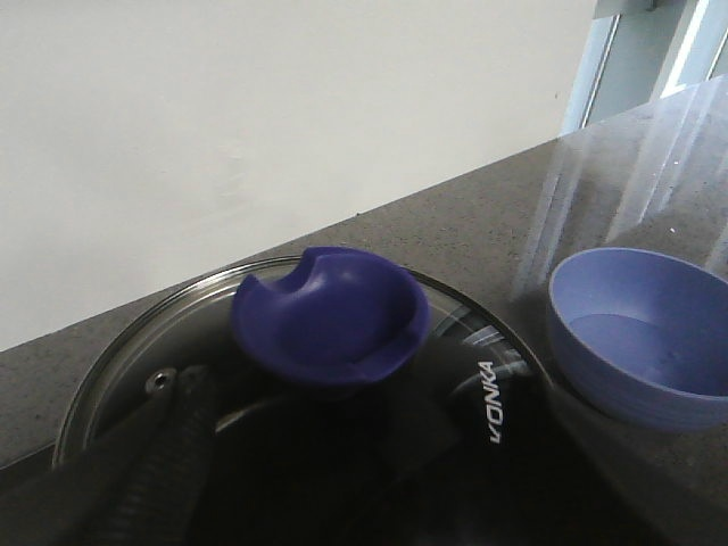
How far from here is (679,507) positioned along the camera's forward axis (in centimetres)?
6.9

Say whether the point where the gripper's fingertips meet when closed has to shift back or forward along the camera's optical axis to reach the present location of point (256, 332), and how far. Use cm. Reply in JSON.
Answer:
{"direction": "forward", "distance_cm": 4.8}

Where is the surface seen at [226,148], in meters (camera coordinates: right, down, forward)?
(-0.108, -0.080, 0.439)

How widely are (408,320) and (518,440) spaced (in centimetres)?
7.3

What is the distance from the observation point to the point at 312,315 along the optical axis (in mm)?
183

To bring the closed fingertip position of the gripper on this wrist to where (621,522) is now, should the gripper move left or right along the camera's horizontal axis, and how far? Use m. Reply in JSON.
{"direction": "right", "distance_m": 0.032}

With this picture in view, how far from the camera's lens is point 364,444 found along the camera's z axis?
180mm

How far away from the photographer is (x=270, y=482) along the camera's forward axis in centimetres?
17.7

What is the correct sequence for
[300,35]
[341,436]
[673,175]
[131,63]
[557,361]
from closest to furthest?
[341,436] < [131,63] < [557,361] < [300,35] < [673,175]

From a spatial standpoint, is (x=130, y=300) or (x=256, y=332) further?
(x=130, y=300)

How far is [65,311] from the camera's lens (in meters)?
0.419

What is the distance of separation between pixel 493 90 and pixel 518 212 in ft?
0.466

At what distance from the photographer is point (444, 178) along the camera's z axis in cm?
66.0

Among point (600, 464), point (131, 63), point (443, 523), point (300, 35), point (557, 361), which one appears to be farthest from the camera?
point (300, 35)

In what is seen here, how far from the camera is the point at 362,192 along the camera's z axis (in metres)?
0.578

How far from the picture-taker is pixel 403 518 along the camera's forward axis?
0.162m

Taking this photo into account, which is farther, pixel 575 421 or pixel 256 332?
pixel 256 332

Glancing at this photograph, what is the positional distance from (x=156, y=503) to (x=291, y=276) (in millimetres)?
112

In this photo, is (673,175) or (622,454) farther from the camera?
(673,175)

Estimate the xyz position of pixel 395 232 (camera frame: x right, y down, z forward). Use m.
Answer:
(0.030, -0.018, 0.559)

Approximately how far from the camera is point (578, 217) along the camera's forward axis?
61.3cm

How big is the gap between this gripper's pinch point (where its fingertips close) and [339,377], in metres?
0.040

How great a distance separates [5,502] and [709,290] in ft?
1.520

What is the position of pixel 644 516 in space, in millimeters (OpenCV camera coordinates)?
(33, 31, 66)

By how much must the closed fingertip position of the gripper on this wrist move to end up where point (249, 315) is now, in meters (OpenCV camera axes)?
(-0.034, -0.013, 0.052)

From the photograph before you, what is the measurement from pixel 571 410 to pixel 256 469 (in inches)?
4.67

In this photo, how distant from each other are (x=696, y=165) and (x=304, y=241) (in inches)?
21.42
